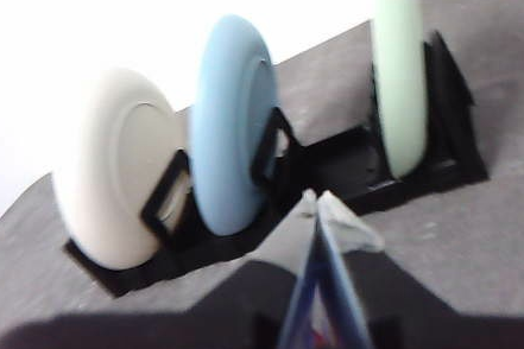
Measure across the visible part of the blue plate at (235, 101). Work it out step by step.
Real size ≈ 18.3 cm
Opposite edges: (218, 234), (245, 20)
Size in pixels = √((245 − 218)² + (234 − 20)²) = 216 px
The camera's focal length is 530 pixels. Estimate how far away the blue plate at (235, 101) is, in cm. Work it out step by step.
Distance = focal length × real size / size in pixels = 530 × 18.3 / 216 = 44.9 cm
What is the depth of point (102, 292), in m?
0.582
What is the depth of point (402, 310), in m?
0.079
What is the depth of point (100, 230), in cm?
47.4
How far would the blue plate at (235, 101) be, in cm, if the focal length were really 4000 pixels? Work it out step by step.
Distance = focal length × real size / size in pixels = 4000 × 18.3 / 216 = 338.9 cm
